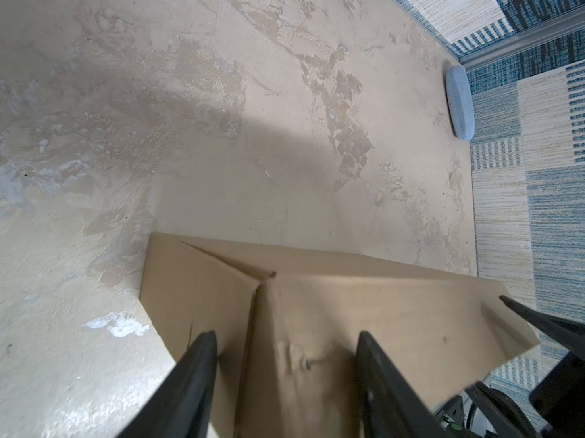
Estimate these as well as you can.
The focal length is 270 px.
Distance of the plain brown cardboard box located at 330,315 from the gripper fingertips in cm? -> 2.1 centimetres
